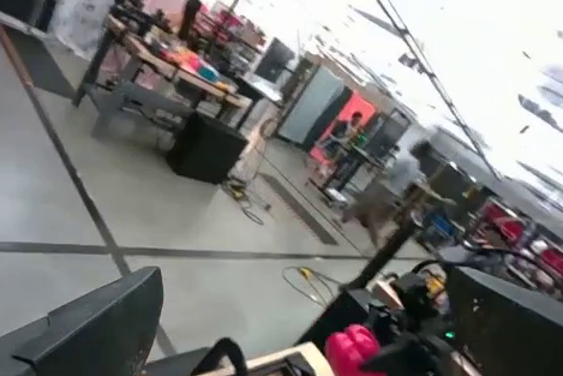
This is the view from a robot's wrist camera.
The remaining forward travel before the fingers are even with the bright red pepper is 319 millimeters.
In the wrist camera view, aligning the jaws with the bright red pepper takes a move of 87 millimeters right and 266 millimeters down.
